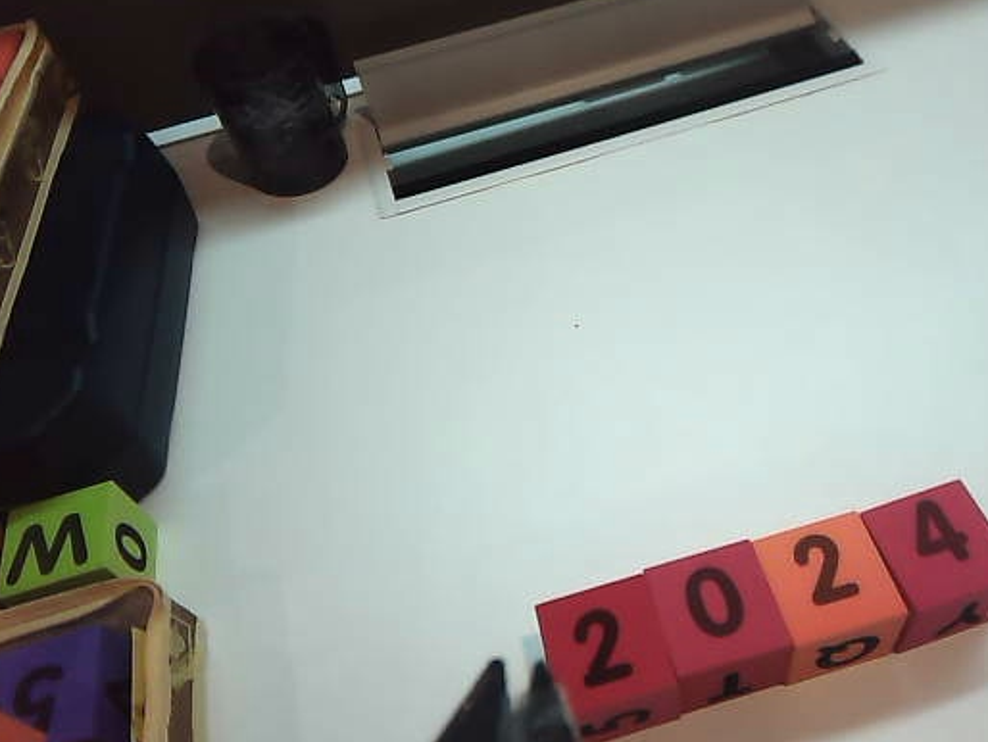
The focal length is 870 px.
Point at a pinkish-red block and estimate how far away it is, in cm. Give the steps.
Pixel: (954, 569)
Edges: (922, 493), (964, 627)
Span in pixels = √((964 - 922)² + (627 - 493)²) = 140 px
True span ≈ 6.2 cm
Depth = focal length × true span / span in pixels = 870 × 6.2 / 140 = 38.5 cm
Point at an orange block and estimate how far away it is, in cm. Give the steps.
Pixel: (842, 608)
Edges: (813, 523), (852, 661)
Span in pixels = √((852 - 813)² + (661 - 523)²) = 143 px
True span ≈ 6.2 cm
Depth = focal length × true span / span in pixels = 870 × 6.2 / 143 = 37.7 cm
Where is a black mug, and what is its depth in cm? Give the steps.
Pixel: (270, 74)
Edges: (223, 124), (341, 84)
Span in pixels = √((341 - 223)² + (124 - 84)²) = 125 px
True span ≈ 9.3 cm
Depth = focal length × true span / span in pixels = 870 × 9.3 / 125 = 64.7 cm
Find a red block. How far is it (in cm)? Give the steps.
Pixel: (723, 623)
Edges: (702, 554), (743, 694)
Span in pixels = √((743 - 702)² + (694 - 554)²) = 146 px
True span ≈ 6.5 cm
Depth = focal length × true span / span in pixels = 870 × 6.5 / 146 = 38.7 cm
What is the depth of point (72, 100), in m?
0.584
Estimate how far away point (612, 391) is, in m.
0.516
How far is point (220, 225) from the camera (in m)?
0.645
